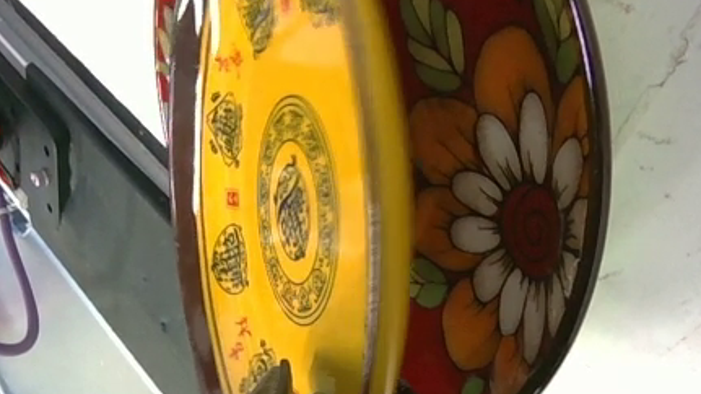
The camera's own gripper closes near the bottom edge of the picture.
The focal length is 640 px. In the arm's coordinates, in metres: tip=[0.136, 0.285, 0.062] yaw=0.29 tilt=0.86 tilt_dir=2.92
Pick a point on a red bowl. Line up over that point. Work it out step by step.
Red bowl: at (508, 191)
Where the gripper would land: (333, 378)
Offset right in the image ≈ 0.031 m
Offset up in the image ≈ 0.049 m
Image right, in the arm's axes = (cos(yaw), sin(yaw)) = (cos(0.29), sin(0.29)) = (0.958, 0.286)
Image up, in the arm's axes = (-sin(yaw), cos(yaw)) = (-0.286, 0.958)
Move = offset right × image right + offset up × image up = 0.031 × (0.958, 0.286) + 0.049 × (-0.286, 0.958) = (0.016, 0.056) m
New position = tip + move = (0.136, 0.285) + (0.016, 0.056) = (0.152, 0.341) m
Distance to move = √(0.016² + 0.056²) = 0.058 m
Already lined up (within 0.02 m)? 0.058 ≥ 0.02, so no
